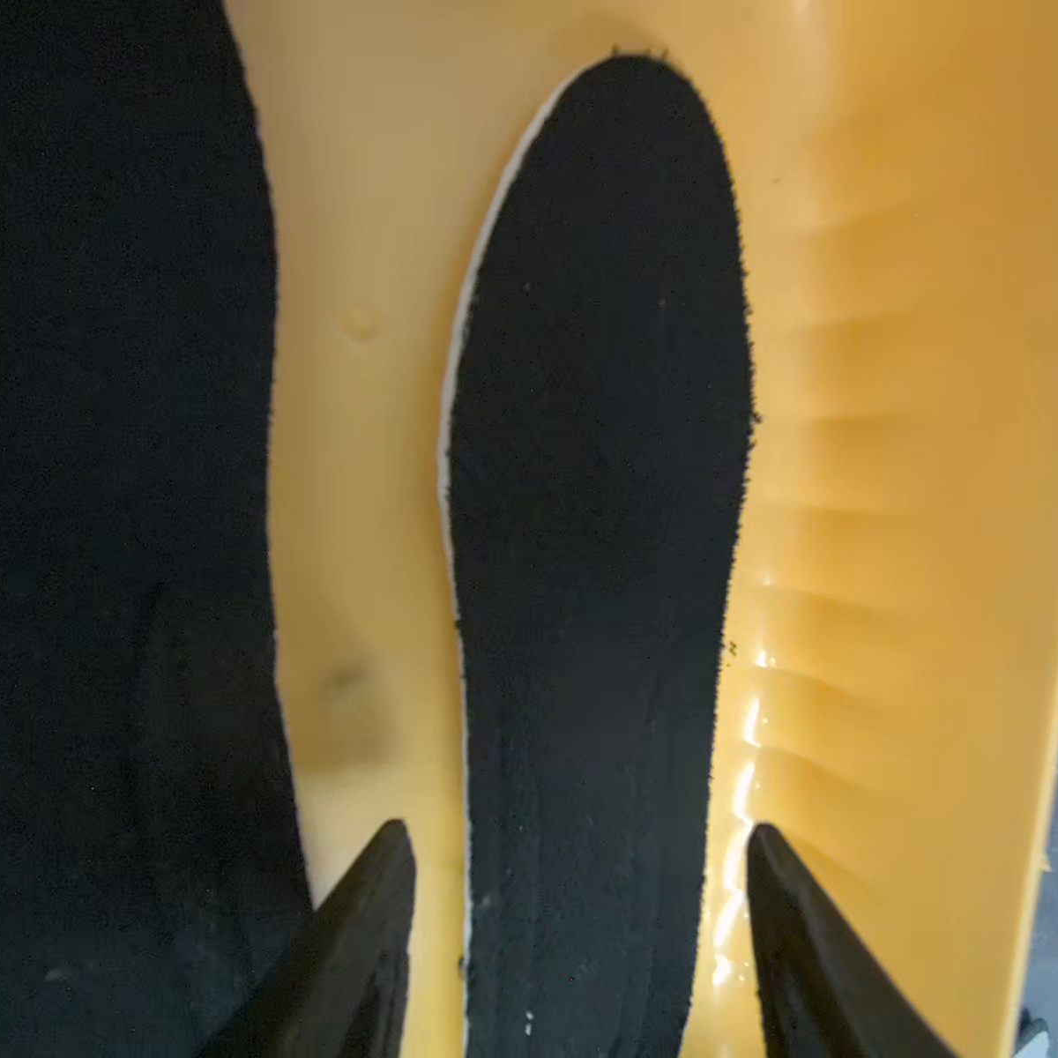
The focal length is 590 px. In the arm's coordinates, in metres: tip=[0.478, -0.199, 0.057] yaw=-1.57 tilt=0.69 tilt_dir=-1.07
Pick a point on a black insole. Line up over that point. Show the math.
Black insole: at (599, 428)
Where the gripper would land: (519, 790)
Error right in the image ~ 0.018 m
Error up in the image ~ 0.064 m
Image right, in the arm's axes = (cos(yaw), sin(yaw)) = (cos(-1.57), sin(-1.57)) = (0.001, -1.000)
Image up, in the arm's axes = (-sin(yaw), cos(yaw)) = (1.000, 0.001)
Move = error right * image right + error up * image up = 0.018 * (0.001, -1.000) + 0.064 * (1.000, 0.001) = (0.064, -0.018) m
Goal = tip + move = (0.478, -0.199) + (0.064, -0.018) = (0.542, -0.217) m
Length of the move = sqrt(0.064**2 + (-0.018)**2) = 0.066 m
Lined up before moving (within 0.02 m)? 0.066 >= 0.02, so no
